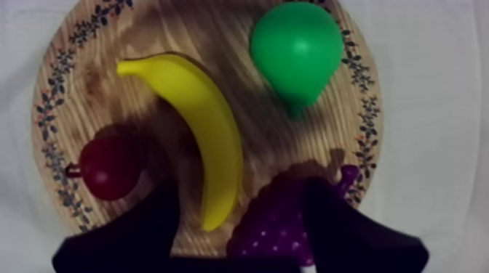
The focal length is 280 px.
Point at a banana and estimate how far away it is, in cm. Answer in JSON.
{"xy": [180, 83], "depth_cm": 18.3}
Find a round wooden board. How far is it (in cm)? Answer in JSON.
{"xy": [114, 30], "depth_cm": 18.7}
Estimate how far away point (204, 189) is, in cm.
20.6
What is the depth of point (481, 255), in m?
0.355
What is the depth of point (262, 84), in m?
0.223
